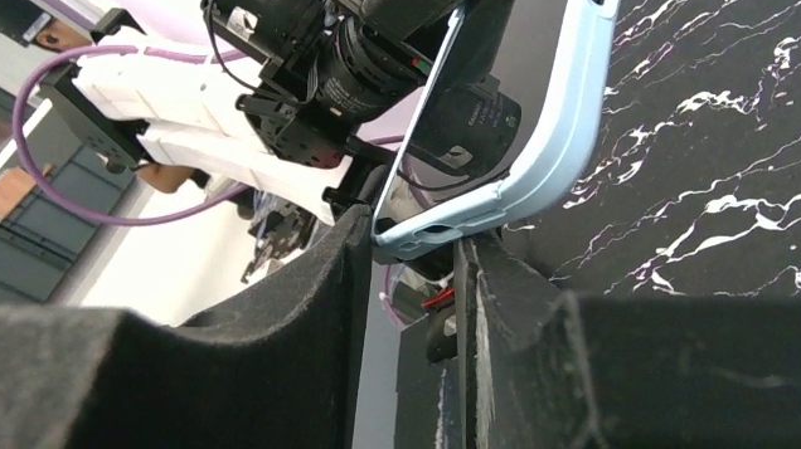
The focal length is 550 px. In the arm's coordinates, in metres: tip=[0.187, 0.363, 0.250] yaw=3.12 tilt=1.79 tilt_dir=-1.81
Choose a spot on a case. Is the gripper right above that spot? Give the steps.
Case: at (549, 127)
Where the gripper would land: below the picture
Offset right in the picture ~ 0.053 m
Offset up in the picture ~ -0.038 m (as if seen from straight overhead; perspective puts the point's pixel above the landing spot)
Picture right, in the arm's axes = (cos(yaw), sin(yaw)) = (cos(3.12), sin(3.12)) = (-1.000, 0.022)
Picture up, in the arm's axes = (-sin(yaw), cos(yaw)) = (-0.022, -1.000)
Move = offset right * picture right + offset up * picture up = 0.053 * (-1.000, 0.022) + (-0.038) * (-0.022, -1.000) = (-0.052, 0.039) m
Goal = tip + move = (0.187, 0.363) + (-0.052, 0.039) = (0.135, 0.402) m
Length of the move = sqrt((-0.052)**2 + 0.039**2) = 0.065 m
Lined up (within 0.02 m)? 0.065 >= 0.02, so no
